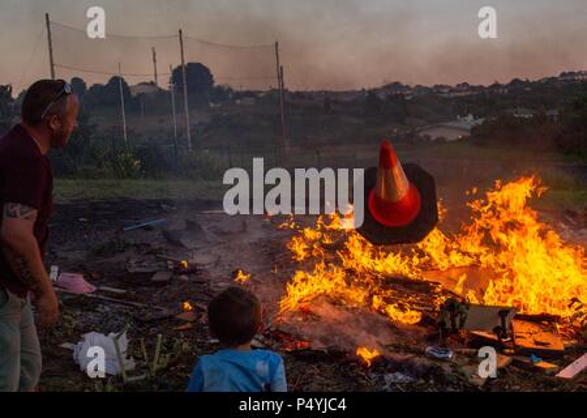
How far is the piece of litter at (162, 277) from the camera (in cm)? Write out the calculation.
Edge pixels: (151, 277), (172, 277)
Physical size ~ 29.7 cm
Size in pixels = 172 - 151 = 21 px
Focal length ~ 580 px
Depth = focal length * physical size / size in pixels = 580 * 29.7 / 21 = 820.3 cm
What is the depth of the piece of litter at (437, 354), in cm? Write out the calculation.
Edge pixels: (424, 350), (453, 355)
Physical size ~ 27.4 cm
Size in pixels = sqrt((453 - 424)**2 + (355 - 350)**2) = 29 px
Depth = focal length * physical size / size in pixels = 580 * 27.4 / 29 = 548.0 cm
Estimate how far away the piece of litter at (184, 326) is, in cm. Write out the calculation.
Edge pixels: (175, 329), (193, 324)
Physical size ~ 21.3 cm
Size in pixels = sqrt((193 - 175)**2 + (329 - 324)**2) = 19 px
Depth = focal length * physical size / size in pixels = 580 * 21.3 / 19 = 650.2 cm
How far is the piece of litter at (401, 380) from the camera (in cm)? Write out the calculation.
Edge pixels: (383, 379), (415, 381)
Physical size ~ 28.2 cm
Size in pixels = sqrt((415 - 383)**2 + (381 - 379)**2) = 32 px
Depth = focal length * physical size / size in pixels = 580 * 28.2 / 32 = 511.1 cm
